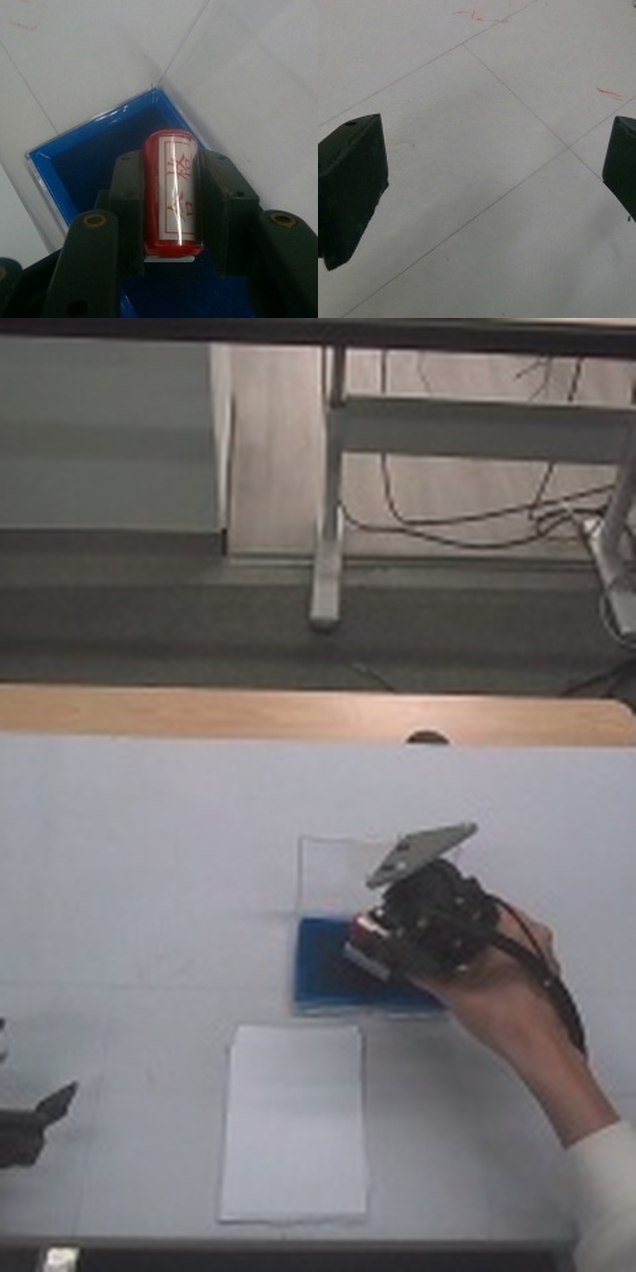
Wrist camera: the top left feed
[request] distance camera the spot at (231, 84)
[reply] 19.6 cm
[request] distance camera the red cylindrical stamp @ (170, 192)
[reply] 8.9 cm
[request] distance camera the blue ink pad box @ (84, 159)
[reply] 15.0 cm
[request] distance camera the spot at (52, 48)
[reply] 19.1 cm
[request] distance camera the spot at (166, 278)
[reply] 13.4 cm
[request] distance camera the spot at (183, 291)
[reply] 13.4 cm
